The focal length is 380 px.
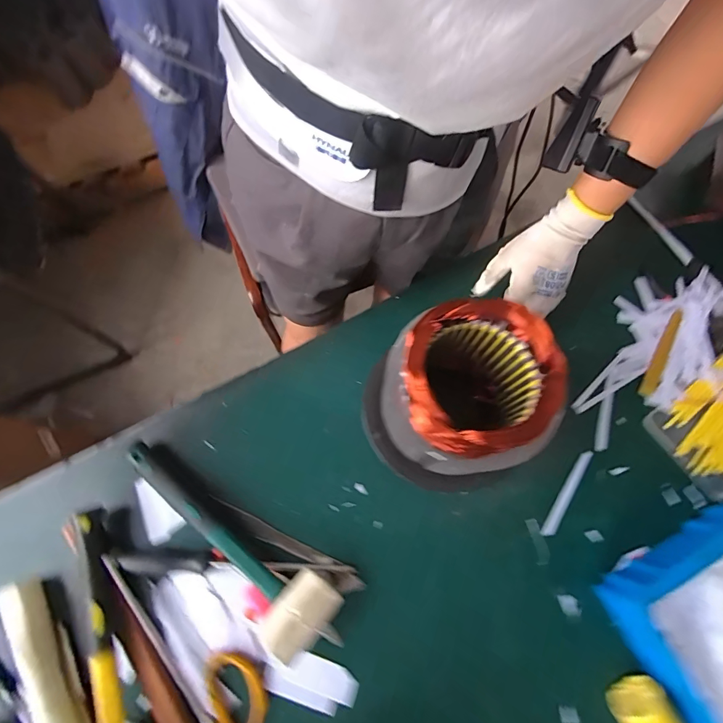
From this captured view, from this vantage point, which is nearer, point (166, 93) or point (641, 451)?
point (641, 451)

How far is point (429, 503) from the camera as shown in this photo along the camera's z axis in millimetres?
452

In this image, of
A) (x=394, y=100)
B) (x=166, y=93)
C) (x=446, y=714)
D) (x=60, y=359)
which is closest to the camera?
(x=394, y=100)

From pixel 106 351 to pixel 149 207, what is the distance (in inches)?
23.76

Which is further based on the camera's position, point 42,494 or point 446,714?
point 42,494

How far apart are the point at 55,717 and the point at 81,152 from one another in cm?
187.0

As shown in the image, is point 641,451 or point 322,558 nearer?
point 322,558

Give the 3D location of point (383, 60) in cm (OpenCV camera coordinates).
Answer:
(1.2, -17.0, 21.7)

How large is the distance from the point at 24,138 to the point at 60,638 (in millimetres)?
1705

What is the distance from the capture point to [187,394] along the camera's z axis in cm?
129.8

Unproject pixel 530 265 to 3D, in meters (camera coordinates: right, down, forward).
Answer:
(0.193, -0.110, 0.441)

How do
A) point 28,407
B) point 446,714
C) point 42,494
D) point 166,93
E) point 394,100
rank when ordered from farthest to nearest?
point 28,407
point 166,93
point 42,494
point 446,714
point 394,100

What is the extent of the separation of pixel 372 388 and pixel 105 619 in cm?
36.6

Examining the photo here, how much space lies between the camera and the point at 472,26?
0.20 meters

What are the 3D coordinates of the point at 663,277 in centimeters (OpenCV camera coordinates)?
(42.3, -11.7, 54.0)

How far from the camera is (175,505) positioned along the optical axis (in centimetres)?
42.0

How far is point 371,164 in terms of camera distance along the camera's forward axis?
351 millimetres

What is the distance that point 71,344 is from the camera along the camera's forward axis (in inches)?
57.78

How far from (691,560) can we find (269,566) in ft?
1.38

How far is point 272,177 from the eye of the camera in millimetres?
429

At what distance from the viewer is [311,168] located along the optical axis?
1.270 feet

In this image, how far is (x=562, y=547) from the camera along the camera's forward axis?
0.44 meters

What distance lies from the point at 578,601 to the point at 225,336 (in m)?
1.23
